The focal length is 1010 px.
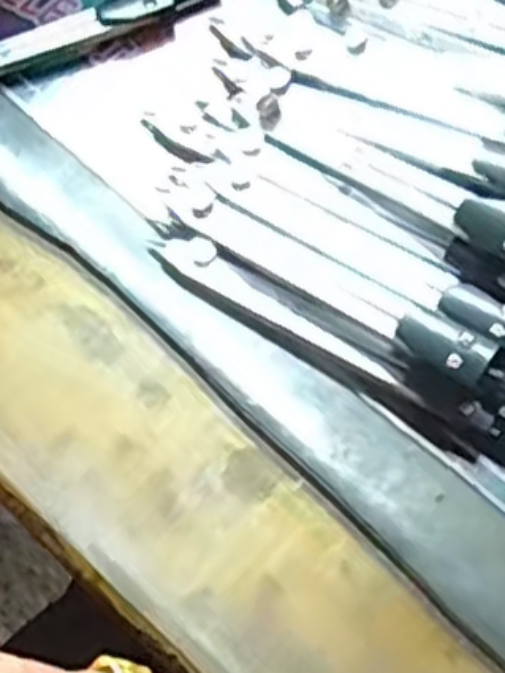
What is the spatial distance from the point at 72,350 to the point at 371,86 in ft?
0.366

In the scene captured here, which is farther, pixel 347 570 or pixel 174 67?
pixel 174 67

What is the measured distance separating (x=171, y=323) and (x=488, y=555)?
96mm

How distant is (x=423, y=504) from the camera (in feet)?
0.829

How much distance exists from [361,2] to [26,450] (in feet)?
0.542

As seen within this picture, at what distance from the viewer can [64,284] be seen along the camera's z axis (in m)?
0.274

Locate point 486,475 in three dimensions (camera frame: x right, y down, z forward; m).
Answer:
(0.057, 0.034, 0.258)

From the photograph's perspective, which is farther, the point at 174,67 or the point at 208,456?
the point at 174,67

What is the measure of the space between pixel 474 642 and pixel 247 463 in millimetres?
65

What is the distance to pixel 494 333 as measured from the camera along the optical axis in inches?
10.02

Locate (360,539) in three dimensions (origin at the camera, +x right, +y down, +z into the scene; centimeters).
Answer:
(2.5, 4.8, 24.9)

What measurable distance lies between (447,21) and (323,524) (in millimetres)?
146

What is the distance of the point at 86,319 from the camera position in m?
0.270

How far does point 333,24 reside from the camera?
30.3 centimetres

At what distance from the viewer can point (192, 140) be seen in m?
0.291

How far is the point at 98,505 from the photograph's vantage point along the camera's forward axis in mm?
248

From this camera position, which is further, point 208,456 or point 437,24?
point 437,24

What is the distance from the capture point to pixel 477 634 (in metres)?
0.240

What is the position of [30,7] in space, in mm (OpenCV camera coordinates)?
(-71, -106, 313)

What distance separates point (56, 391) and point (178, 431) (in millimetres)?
33

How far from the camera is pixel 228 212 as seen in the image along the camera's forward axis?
27.5 cm
